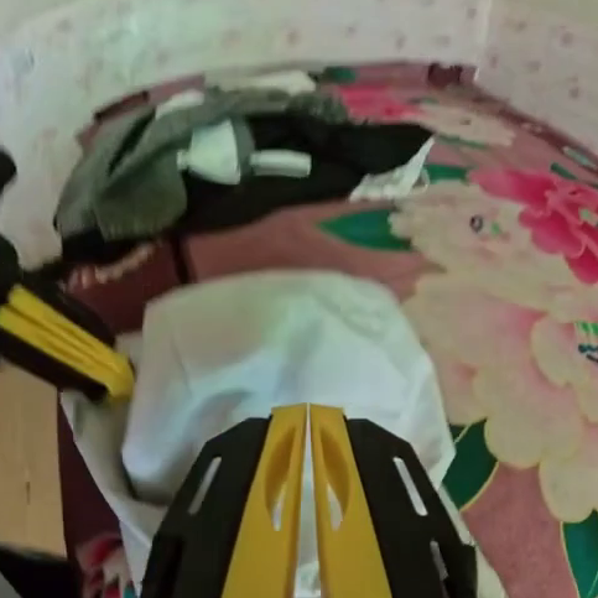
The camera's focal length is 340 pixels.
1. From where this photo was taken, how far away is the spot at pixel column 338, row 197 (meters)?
Estimated at 0.786 m.
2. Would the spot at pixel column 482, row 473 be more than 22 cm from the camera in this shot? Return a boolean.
true
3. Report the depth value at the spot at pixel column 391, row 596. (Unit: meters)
It's about 0.047 m away.
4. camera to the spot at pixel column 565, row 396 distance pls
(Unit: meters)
It's 0.419 m away.
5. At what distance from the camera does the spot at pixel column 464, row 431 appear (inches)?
Roughly 15.0 in from the viewpoint.
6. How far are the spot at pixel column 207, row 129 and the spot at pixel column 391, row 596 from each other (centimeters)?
They're about 90.2 cm apart.
